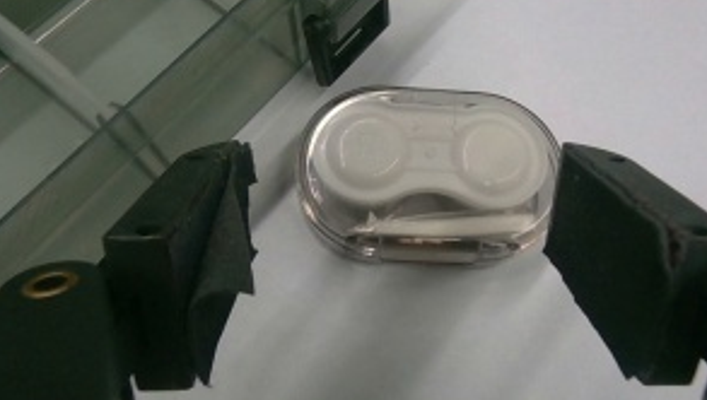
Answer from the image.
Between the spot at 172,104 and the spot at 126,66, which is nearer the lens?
spot at 172,104

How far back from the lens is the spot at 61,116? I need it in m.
0.140

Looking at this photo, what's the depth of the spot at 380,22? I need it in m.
0.139

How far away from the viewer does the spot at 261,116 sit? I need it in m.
0.142

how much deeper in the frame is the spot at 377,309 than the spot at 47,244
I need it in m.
0.026

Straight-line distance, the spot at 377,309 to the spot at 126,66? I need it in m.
0.094

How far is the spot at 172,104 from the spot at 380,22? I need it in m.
0.061

